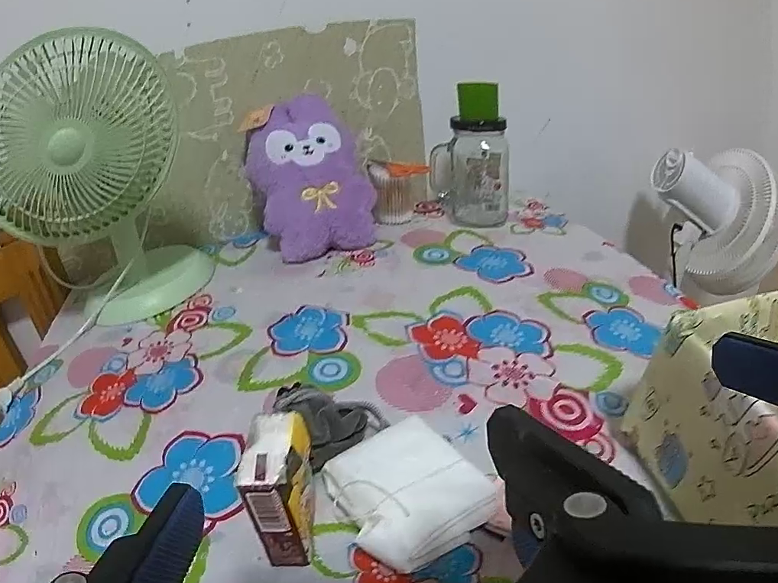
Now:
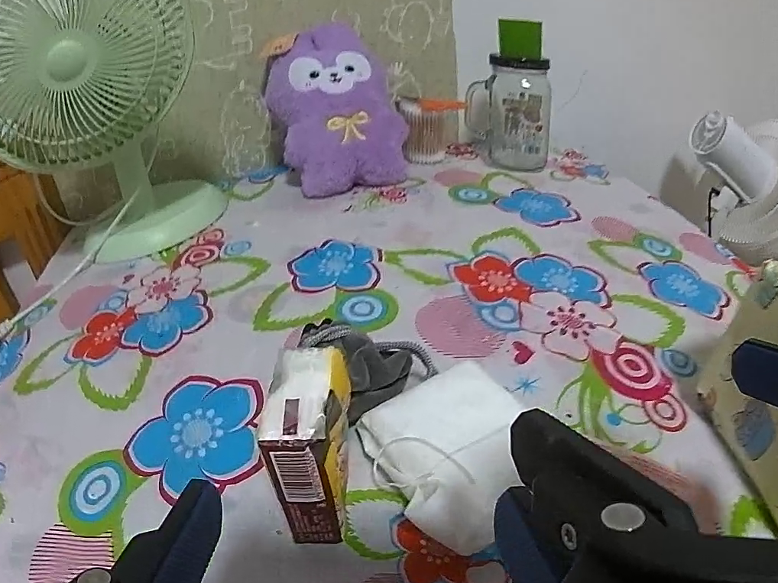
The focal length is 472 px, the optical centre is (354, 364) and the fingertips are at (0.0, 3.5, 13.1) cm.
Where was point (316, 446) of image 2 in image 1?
[280, 489]
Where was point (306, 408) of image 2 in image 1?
[272, 460]
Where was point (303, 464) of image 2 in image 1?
[271, 502]
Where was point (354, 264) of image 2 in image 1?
[324, 329]
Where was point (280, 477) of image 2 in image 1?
[255, 513]
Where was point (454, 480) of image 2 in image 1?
[394, 514]
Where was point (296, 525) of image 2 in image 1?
[271, 551]
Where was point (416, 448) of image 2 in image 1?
[365, 489]
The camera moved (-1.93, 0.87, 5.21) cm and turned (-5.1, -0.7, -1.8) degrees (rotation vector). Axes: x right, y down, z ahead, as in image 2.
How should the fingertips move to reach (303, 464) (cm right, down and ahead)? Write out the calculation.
Match in image 1: (271, 502)
Lens distortion: too large to triangulate
Depth by eye ≈ 15.7 cm
Right of the camera = (x - centre x) × depth / focal length = (303 - 354) × 15.7 / 472 = -1.7 cm
Down from the camera = (y - centre y) × depth / focal length = (464 - 364) × 15.7 / 472 = 3.3 cm
Offset = (right, down, depth) - fingertips = (-1.7, 3.3, 15.7) - (0.0, 3.5, 13.1) = (-1.7, -0.2, 2.6) cm
Between the fingers? no
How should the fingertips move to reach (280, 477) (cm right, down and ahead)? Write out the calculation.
Match in image 1: (255, 513)
Lens distortion: too large to triangulate
Depth by eye ≈ 16.2 cm
Right of the camera = (x - centre x) × depth / focal length = (280 - 354) × 16.2 / 472 = -2.5 cm
Down from the camera = (y - centre y) × depth / focal length = (477 - 364) × 16.2 / 472 = 3.9 cm
Offset = (right, down, depth) - fingertips = (-2.5, 3.9, 16.2) - (0.0, 3.5, 13.1) = (-2.5, 0.4, 3.1) cm
Between the fingers? no
